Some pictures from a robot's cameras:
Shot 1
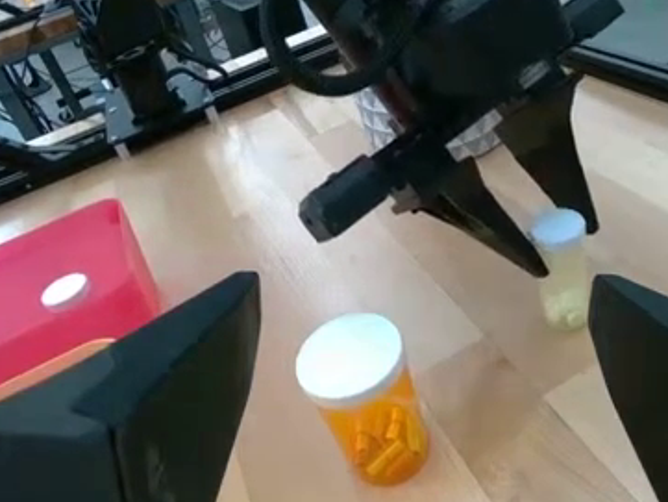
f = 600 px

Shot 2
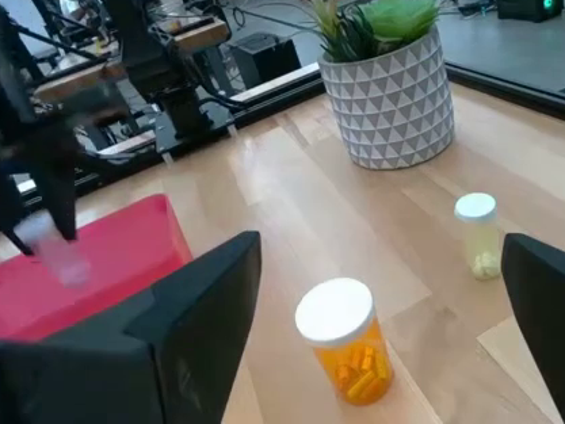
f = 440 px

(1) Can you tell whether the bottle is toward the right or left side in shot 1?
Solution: right
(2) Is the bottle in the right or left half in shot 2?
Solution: right
